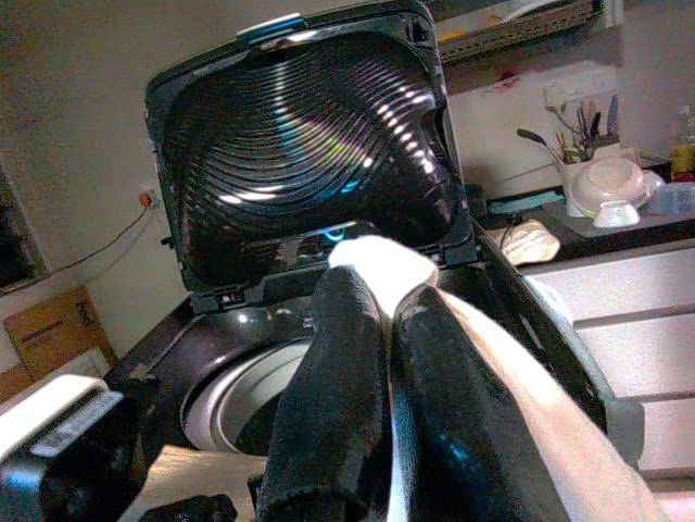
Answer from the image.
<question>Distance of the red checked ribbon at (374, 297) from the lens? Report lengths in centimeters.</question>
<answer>No red checked ribbon in view</answer>
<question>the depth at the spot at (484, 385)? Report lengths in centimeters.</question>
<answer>6.4 cm</answer>
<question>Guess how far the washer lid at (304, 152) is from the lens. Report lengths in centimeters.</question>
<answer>72.2 cm</answer>
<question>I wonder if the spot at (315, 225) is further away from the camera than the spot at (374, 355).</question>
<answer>Yes</answer>
